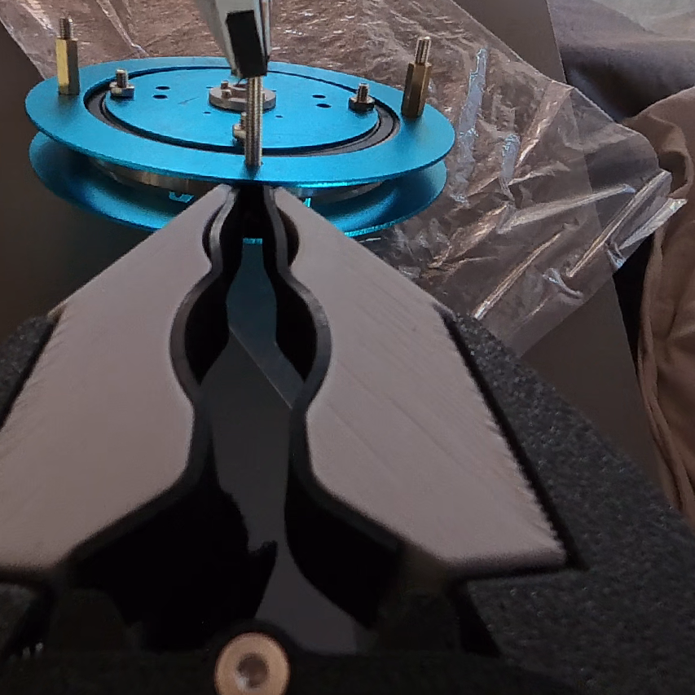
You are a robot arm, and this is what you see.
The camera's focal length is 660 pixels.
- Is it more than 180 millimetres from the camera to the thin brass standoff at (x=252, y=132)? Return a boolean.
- False
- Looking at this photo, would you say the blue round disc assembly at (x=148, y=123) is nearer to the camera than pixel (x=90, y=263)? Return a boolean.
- True
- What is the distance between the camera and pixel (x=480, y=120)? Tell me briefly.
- 252 millimetres, roughly.
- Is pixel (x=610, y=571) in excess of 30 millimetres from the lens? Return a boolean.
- True
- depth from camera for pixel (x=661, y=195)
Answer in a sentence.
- The camera is 252 millimetres from pixel (x=661, y=195).
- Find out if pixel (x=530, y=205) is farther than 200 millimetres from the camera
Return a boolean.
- True
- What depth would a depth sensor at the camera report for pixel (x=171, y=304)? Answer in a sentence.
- It's about 94 millimetres away.
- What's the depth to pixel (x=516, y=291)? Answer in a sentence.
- I'd say 221 millimetres.
